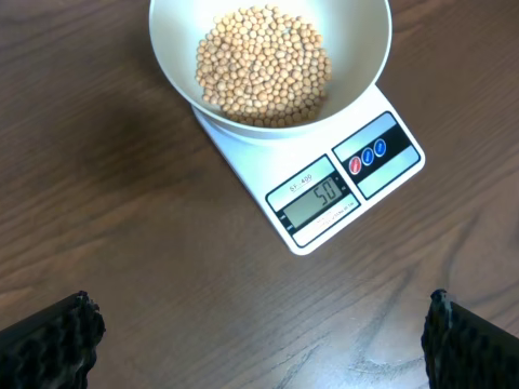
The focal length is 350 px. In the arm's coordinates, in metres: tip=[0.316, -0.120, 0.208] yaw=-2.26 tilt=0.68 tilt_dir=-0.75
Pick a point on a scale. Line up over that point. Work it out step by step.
Scale: at (317, 176)
Going straight down, the gripper lands at: (251, 288)
Gap right in the picture ≈ 0.055 m
Gap up in the picture ≈ 0.096 m
Picture right, in the arm's axes = (cos(yaw), sin(yaw)) = (cos(-2.26), sin(-2.26)) = (-0.636, -0.772)
Picture up, in the arm's axes = (-sin(yaw), cos(yaw)) = (0.772, -0.636)
Move = gap right * picture right + gap up * picture up = 0.055 * (-0.636, -0.772) + 0.096 * (0.772, -0.636) = (0.039, -0.104) m
New position = tip + move = (0.316, -0.120) + (0.039, -0.104) = (0.355, -0.224) m
Distance to move = sqrt(0.039^2 + (-0.104)^2) = 0.111 m
Lined up already (within 0.02 m)? 0.111 >= 0.02, so no
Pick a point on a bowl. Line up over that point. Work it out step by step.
Bowl: at (353, 22)
Going straight down, the gripper lands at: (251, 288)
Gap right in the picture ≈ 0.076 m
Gap up in the picture ≈ 0.210 m
Picture right, in the arm's axes = (cos(yaw), sin(yaw)) = (cos(-2.26), sin(-2.26)) = (-0.636, -0.772)
Picture up, in the arm's axes = (-sin(yaw), cos(yaw)) = (0.772, -0.636)
Move = gap right * picture right + gap up * picture up = 0.076 * (-0.636, -0.772) + 0.210 * (0.772, -0.636) = (0.114, -0.192) m
New position = tip + move = (0.316, -0.120) + (0.114, -0.192) = (0.430, -0.312) m
Distance to move = sqrt(0.114^2 + (-0.192)^2) = 0.223 m
Lined up already (within 0.02 m)? 0.223 >= 0.02, so no
